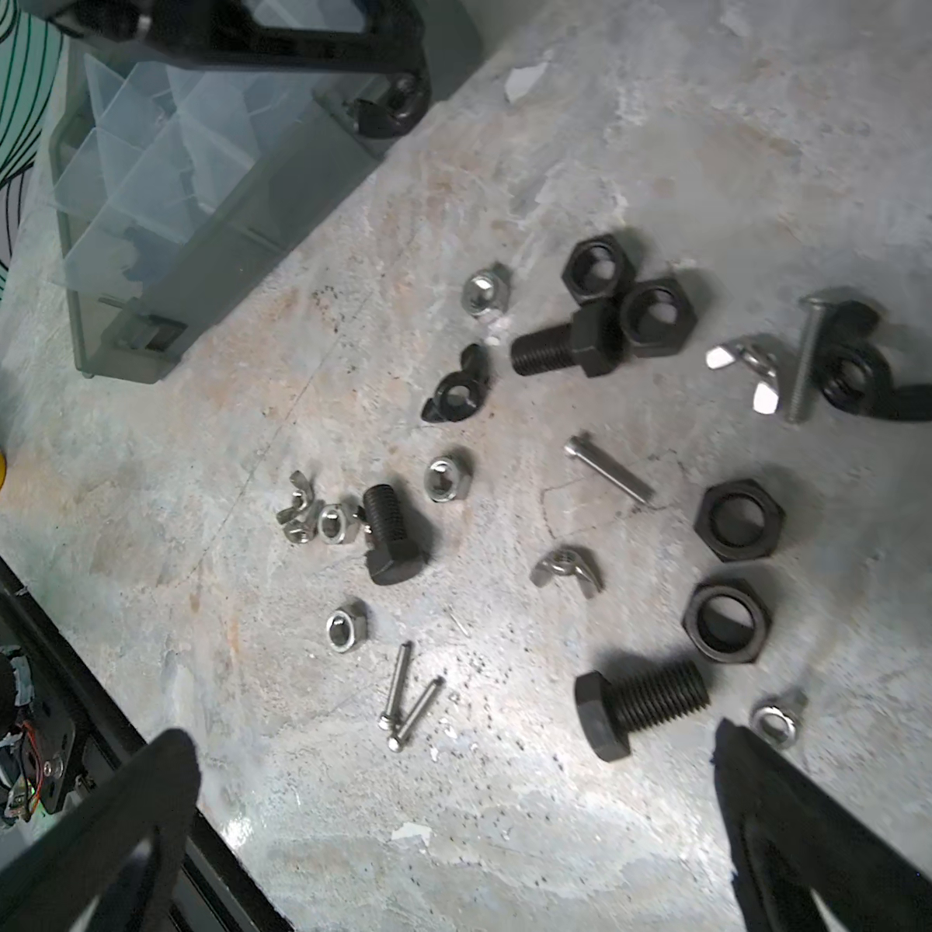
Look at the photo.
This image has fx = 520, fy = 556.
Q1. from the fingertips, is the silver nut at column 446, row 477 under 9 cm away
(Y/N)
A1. N

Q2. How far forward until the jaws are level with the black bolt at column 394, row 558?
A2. 11.8 cm

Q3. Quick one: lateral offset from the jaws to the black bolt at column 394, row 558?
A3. left: 2.0 cm

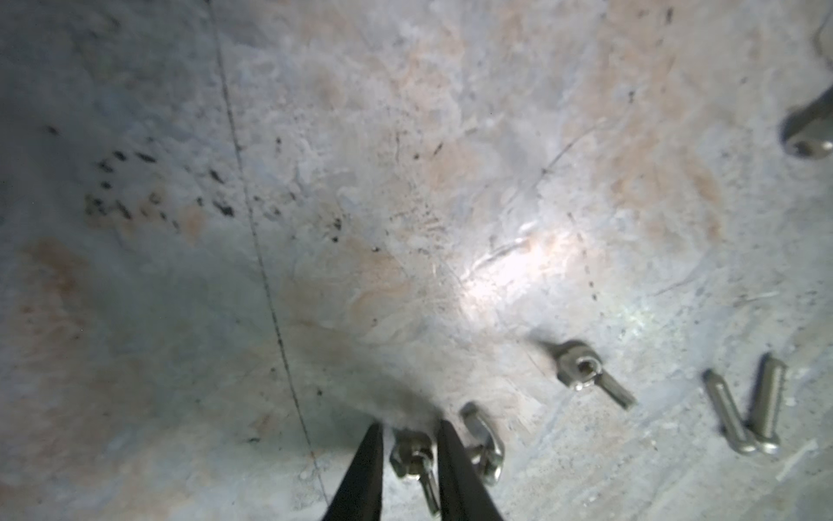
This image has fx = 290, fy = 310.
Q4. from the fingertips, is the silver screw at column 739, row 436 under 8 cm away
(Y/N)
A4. N

